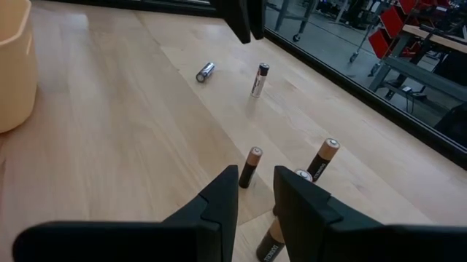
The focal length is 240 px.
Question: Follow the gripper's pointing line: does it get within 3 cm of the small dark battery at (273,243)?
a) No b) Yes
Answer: a

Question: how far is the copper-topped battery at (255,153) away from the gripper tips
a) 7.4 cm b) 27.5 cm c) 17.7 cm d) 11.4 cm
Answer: a

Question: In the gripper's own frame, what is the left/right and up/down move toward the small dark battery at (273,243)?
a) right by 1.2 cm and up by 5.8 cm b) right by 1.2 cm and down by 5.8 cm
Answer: b

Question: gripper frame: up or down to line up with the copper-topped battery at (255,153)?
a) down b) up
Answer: a

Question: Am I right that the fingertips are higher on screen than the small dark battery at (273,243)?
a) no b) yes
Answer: b

